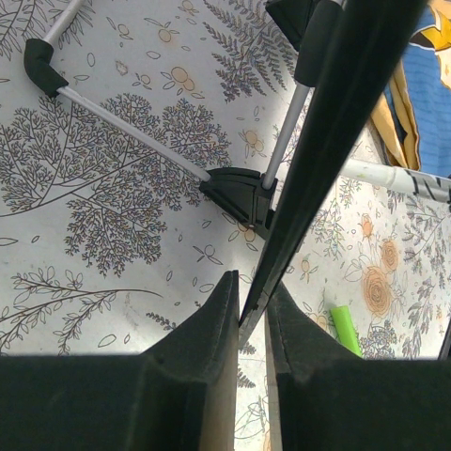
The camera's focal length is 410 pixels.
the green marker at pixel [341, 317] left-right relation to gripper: right
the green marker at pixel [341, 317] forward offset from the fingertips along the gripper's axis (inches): 2.1
